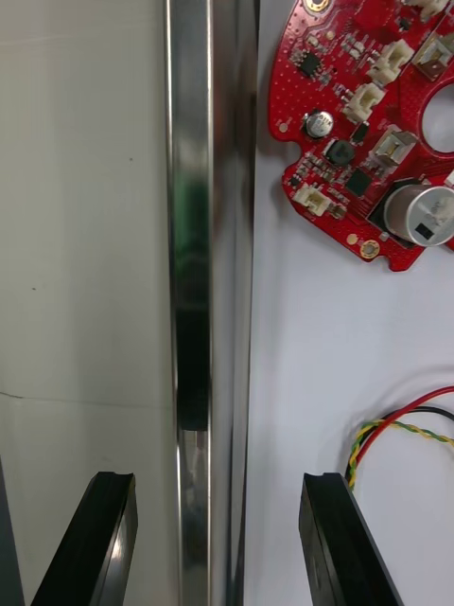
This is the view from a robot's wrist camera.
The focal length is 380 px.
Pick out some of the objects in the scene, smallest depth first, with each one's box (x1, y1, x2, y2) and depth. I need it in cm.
1. shiny metal bar: [166, 0, 258, 606], 8.4 cm
2. red circuit board: [269, 0, 454, 271], 9.7 cm

